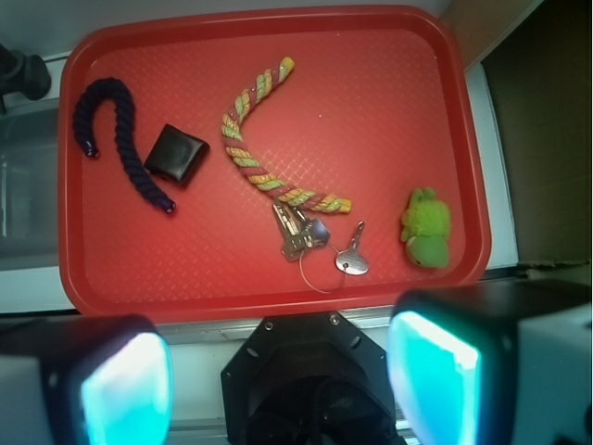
> From the camera, how far is the green animal at (428, 228)? In millimetres, please. Reply in plain English.
Roughly 298 millimetres from the viewpoint.
> Based on this photo, what's the distance between pixel (218, 337) and the green animal at (428, 228)? In millimetres, please. Reply in plain English.
Just about 240 millimetres.
> How much distance separates the camera from pixel (218, 337)? In millimetres, please. Reply in plain English.
Close to 315 millimetres.
> How far into the scene is pixel (477, 105), counting from the camera? In millimetres, please. Reply in plain English.
334 millimetres or so.
